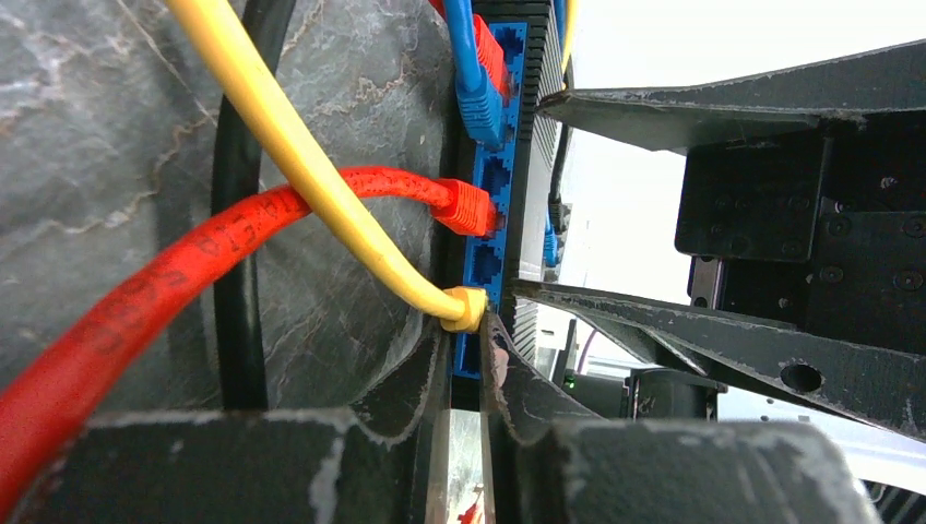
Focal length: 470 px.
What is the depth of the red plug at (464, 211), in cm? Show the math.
Real size ≈ 1.5 cm
Endpoints: (462, 235), (468, 184)
Size in pixels = √((468 − 462)² + (235 − 184)²) = 51 px
Depth = focal length × real size / size in pixels = 470 × 1.5 / 51 = 13.8 cm
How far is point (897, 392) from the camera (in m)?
0.117
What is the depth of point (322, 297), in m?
0.106
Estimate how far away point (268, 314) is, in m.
0.090
